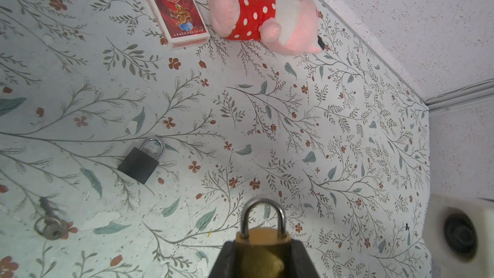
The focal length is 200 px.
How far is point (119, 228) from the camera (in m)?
0.217
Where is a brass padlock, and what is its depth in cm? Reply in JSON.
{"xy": [262, 244], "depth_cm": 8.5}
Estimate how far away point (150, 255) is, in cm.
22.6
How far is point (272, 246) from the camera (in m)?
0.085
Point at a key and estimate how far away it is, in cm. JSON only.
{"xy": [56, 228], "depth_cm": 19.1}
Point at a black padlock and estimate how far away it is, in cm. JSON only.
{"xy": [139, 164], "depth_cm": 22.7}
